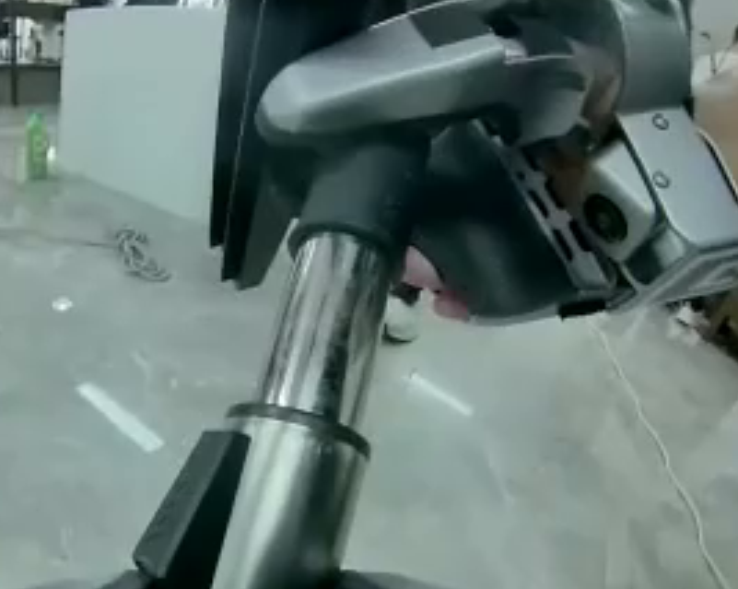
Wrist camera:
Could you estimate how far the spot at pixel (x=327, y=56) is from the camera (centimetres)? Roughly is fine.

14cm.

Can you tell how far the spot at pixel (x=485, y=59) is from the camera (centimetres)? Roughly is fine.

It's 14cm away.

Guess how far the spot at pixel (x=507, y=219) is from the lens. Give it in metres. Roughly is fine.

I'd estimate 0.18m.

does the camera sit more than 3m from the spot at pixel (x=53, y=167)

No.

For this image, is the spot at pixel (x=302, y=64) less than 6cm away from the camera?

No.

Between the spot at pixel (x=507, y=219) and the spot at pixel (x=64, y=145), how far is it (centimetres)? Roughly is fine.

roughly 161cm

